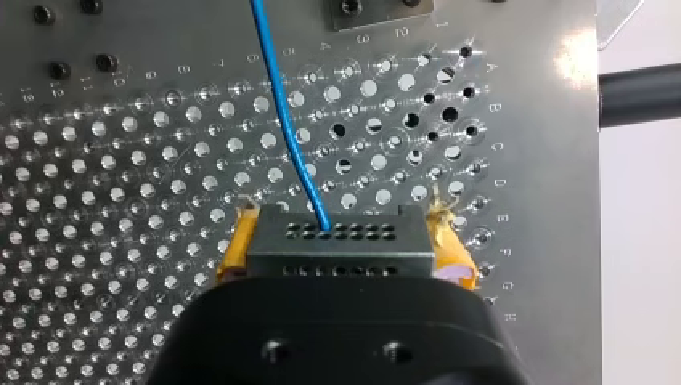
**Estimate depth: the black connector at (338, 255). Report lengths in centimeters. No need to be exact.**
I'd say 11cm.

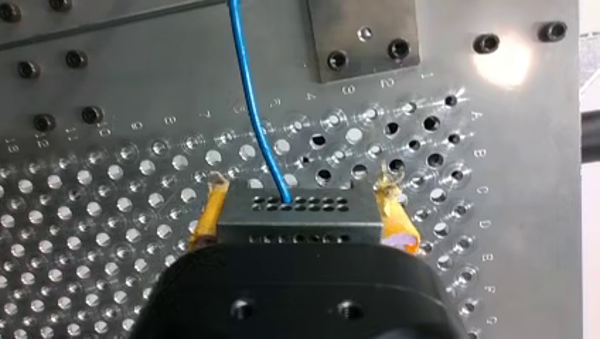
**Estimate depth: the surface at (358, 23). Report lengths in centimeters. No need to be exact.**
I'd say 21cm.

